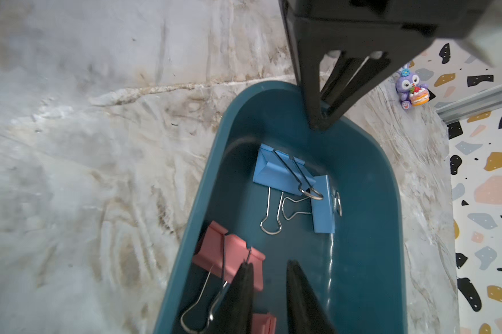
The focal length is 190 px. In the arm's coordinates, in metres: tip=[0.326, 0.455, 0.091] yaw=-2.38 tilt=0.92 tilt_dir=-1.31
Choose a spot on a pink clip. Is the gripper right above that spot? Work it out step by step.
Pink clip: at (209, 258)
Spot straight below the gripper: (236, 258)
Error right in the image ≈ -0.019 m
Error up in the image ≈ 0.002 m
Image right, in the arm's axes = (cos(yaw), sin(yaw)) = (cos(-2.38), sin(-2.38)) = (-0.724, -0.690)
Image up, in the arm's axes = (-sin(yaw), cos(yaw)) = (0.690, -0.724)
Move = error right · image right + error up · image up = -0.019 · (-0.724, -0.690) + 0.002 · (0.690, -0.724) = (0.015, 0.012) m
Target = tip + move = (0.326, 0.455) + (0.015, 0.012) = (0.341, 0.467) m
Distance to move = √(0.015² + 0.012²) = 0.019 m
Lined up (within 0.02 m)? 0.019 < 0.02, so yes
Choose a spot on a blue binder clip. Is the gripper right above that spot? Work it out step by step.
Blue binder clip: at (281, 172)
Spot straight below the gripper: (236, 258)
Error right in the image ≈ 0.032 m
Error up in the image ≈ 0.059 m
Image right, in the arm's axes = (cos(yaw), sin(yaw)) = (cos(-2.38), sin(-2.38)) = (-0.724, -0.690)
Image up, in the arm's axes = (-sin(yaw), cos(yaw)) = (0.690, -0.724)
Move = error right · image right + error up · image up = 0.032 · (-0.724, -0.690) + 0.059 · (0.690, -0.724) = (0.018, -0.065) m
Target = tip + move = (0.326, 0.455) + (0.018, -0.065) = (0.344, 0.390) m
Distance to move = √(0.018² + (-0.065)²) = 0.067 m
Lined up (within 0.02 m)? 0.067 ≥ 0.02, so no
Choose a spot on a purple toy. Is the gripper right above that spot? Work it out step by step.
Purple toy: at (409, 81)
Spot straight below the gripper: (236, 258)
Error right in the image ≈ 0.305 m
Error up in the image ≈ 0.256 m
Image right, in the arm's axes = (cos(yaw), sin(yaw)) = (cos(-2.38), sin(-2.38)) = (-0.724, -0.690)
Image up, in the arm's axes = (-sin(yaw), cos(yaw)) = (0.690, -0.724)
Move = error right · image right + error up · image up = 0.305 · (-0.724, -0.690) + 0.256 · (0.690, -0.724) = (-0.044, -0.396) m
Target = tip + move = (0.326, 0.455) + (-0.044, -0.396) = (0.282, 0.059) m
Distance to move = √((-0.044)² + (-0.396)²) = 0.398 m
Lined up (within 0.02 m)? 0.398 ≥ 0.02, so no
